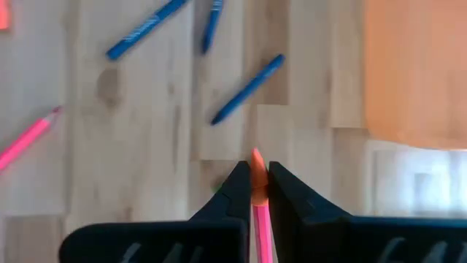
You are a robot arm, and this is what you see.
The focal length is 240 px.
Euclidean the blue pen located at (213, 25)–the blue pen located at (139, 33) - 0.06m
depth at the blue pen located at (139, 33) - 0.19m
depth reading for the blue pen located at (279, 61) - 0.21m
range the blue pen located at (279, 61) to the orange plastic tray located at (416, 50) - 0.15m
